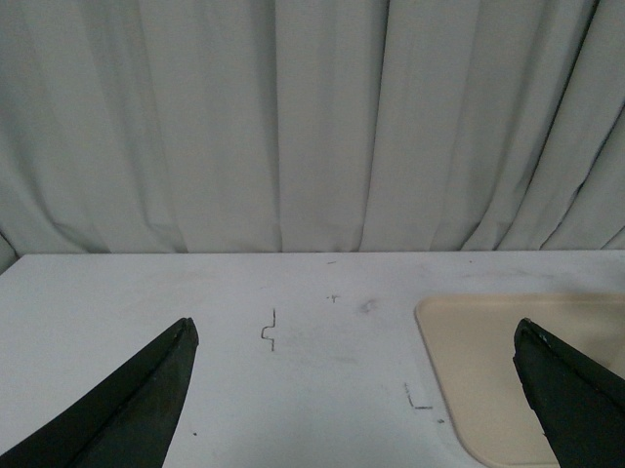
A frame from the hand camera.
**Question:** Which is further into the scene, the point at 383,216 or the point at 514,23? Format: JSON
**Answer:** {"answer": "point at 383,216"}

**Question:** Which is further into the scene, the point at 164,234 or the point at 309,435? Format: JSON
**Answer:** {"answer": "point at 164,234"}

**Question:** Which is further into the scene, the point at 553,159 or the point at 585,401? Format: JSON
**Answer:** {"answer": "point at 553,159"}

